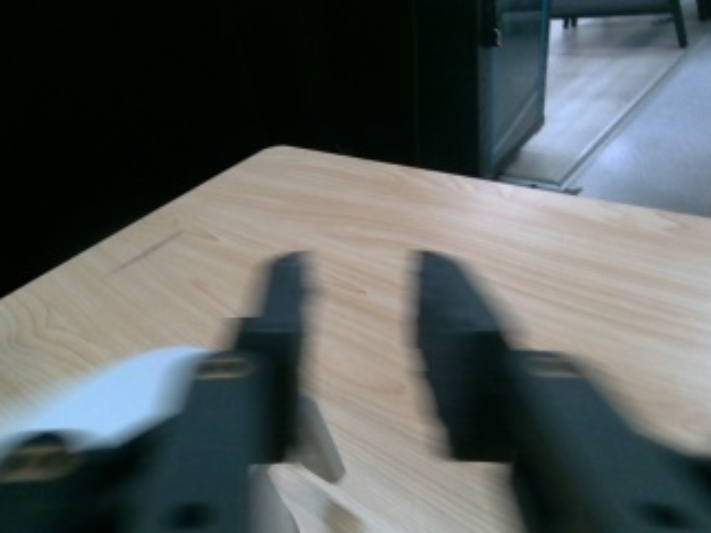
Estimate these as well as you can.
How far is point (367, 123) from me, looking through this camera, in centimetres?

142.7 cm

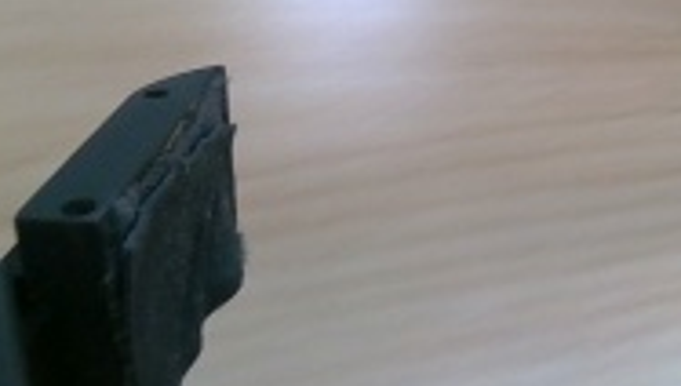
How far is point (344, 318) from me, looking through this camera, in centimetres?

14.9 cm

